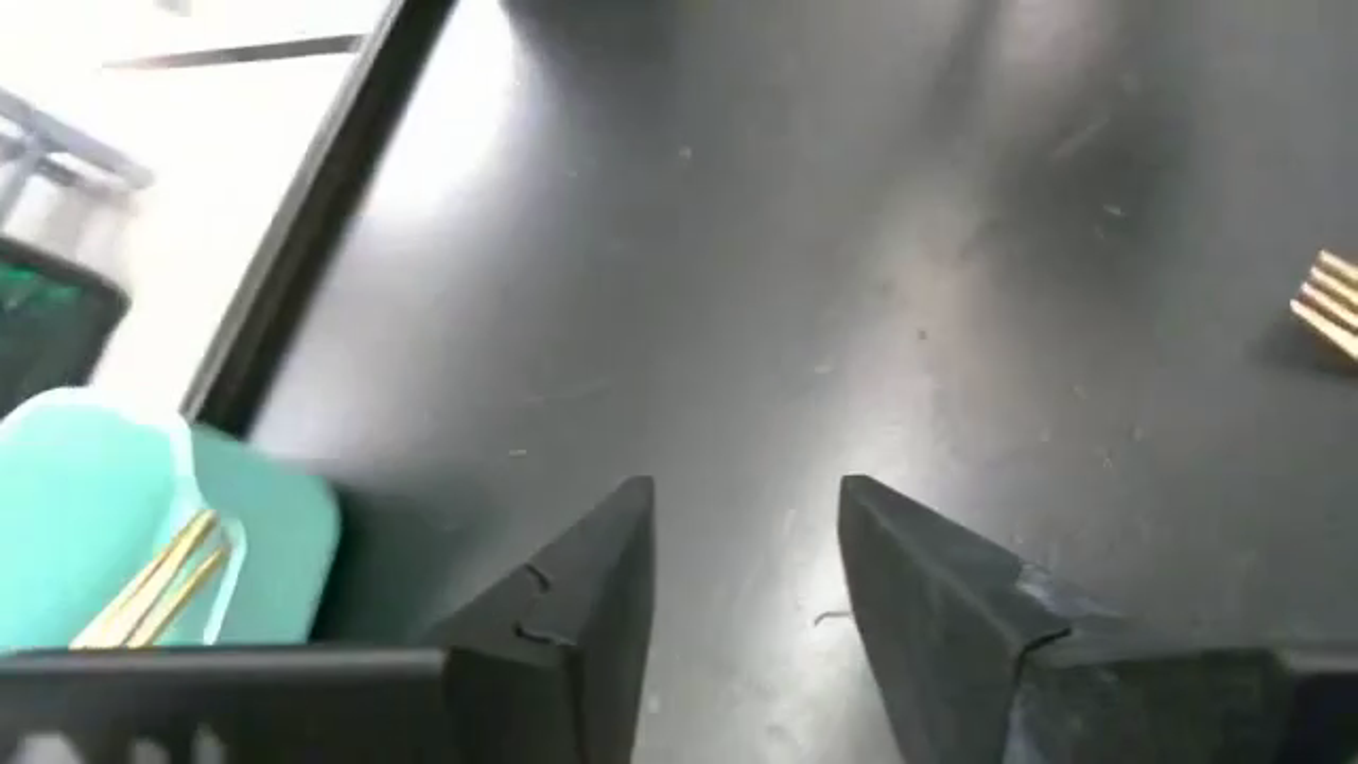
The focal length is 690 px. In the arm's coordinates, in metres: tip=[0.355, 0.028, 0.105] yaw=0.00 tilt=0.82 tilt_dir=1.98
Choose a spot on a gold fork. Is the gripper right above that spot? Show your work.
Gold fork: pixel (1327, 298)
Spot straight below the gripper: (868, 582)
Gap right in the image ~ 0.125 m
Gap up in the image ~ 0.065 m
Image right, in the arm's axes = (cos(yaw), sin(yaw)) = (cos(0.00), sin(0.00)) = (1.000, 0.000)
Image up, in the arm's axes = (-sin(yaw), cos(yaw)) = (0.000, 1.000)
Move = gap right * image right + gap up * image up = 0.125 * (1.000, 0.000) + 0.065 * (0.000, 1.000) = (0.125, 0.065) m
Goal = tip + move = (0.355, 0.028) + (0.125, 0.065) = (0.480, 0.093) m
Distance to move = sqrt(0.125**2 + 0.065**2) = 0.141 m
Lined up (within 0.02 m)? 0.141 >= 0.02, so no
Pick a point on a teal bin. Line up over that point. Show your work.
Teal bin: pixel (111, 470)
Spot straight below the gripper: (868, 582)
Gap right in the image ~ -0.326 m
Gap up in the image ~ 0.059 m
Image right, in the arm's axes = (cos(yaw), sin(yaw)) = (cos(0.00), sin(0.00)) = (1.000, 0.000)
Image up, in the arm's axes = (-sin(yaw), cos(yaw)) = (0.000, 1.000)
Move = gap right * image right + gap up * image up = -0.326 * (1.000, 0.000) + 0.059 * (0.000, 1.000) = (-0.326, 0.059) m
Goal = tip + move = (0.355, 0.028) + (-0.326, 0.059) = (0.029, 0.087) m
Distance to move = sqrt((-0.326)**2 + 0.059**2) = 0.331 m
Lined up to begin with (within 0.02 m)? 0.331 >= 0.02, so no
